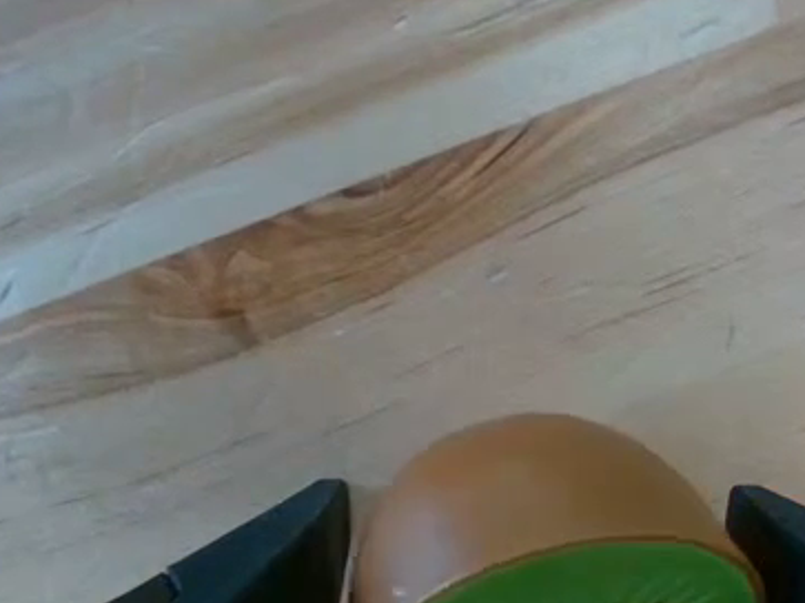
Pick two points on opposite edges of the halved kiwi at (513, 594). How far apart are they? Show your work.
Real span ≈ 4.8 cm
Edges: (353, 594), (757, 594)
Span in pixels = 757 - 353 = 404 px
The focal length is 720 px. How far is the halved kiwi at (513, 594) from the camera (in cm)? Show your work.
Depth = focal length * real span / span in pixels = 720 * 4.8 / 404 = 8.6 cm
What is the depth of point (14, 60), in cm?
8.3
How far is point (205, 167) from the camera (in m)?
0.09
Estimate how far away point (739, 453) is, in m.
0.11
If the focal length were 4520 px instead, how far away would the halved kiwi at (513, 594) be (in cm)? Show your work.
Depth = focal length * real span / span in pixels = 4520 * 4.8 / 404 = 53.7 cm
